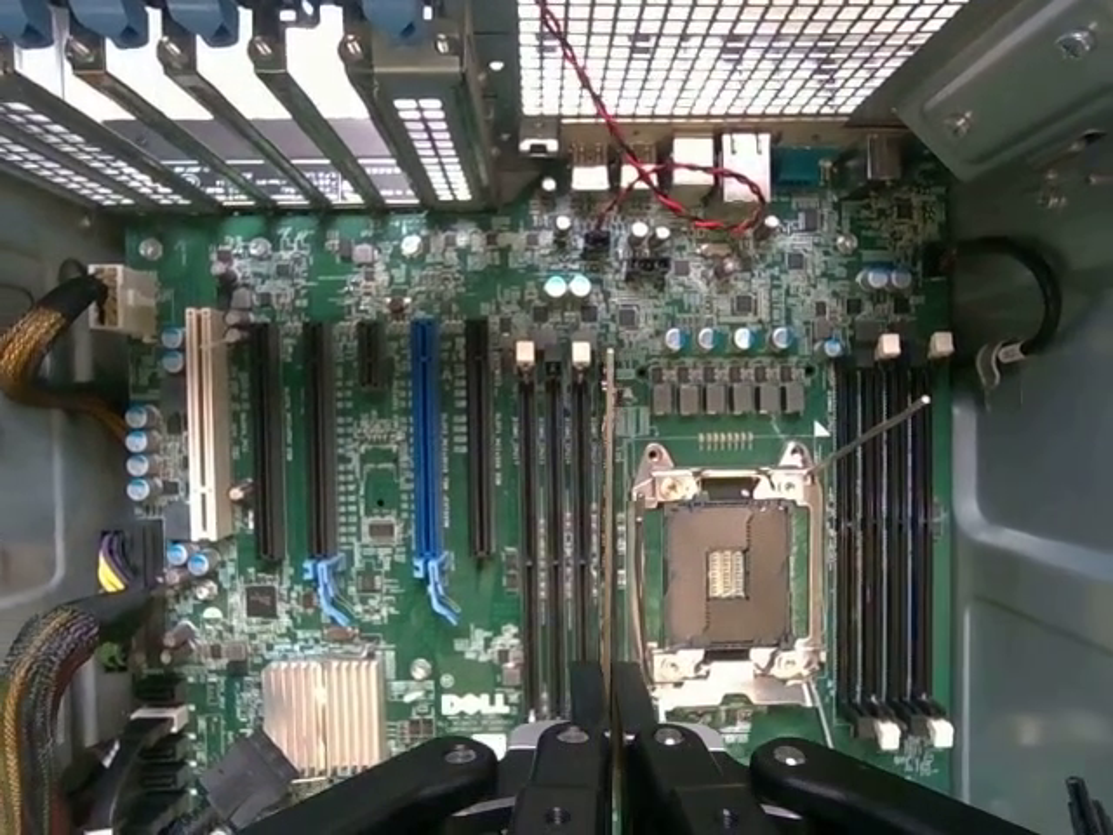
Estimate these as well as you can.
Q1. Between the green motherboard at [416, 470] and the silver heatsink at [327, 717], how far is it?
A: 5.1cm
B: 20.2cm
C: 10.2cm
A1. C: 10.2cm

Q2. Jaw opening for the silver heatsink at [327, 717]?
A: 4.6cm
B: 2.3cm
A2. A: 4.6cm

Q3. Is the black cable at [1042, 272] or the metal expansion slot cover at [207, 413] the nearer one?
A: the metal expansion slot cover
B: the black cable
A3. B: the black cable

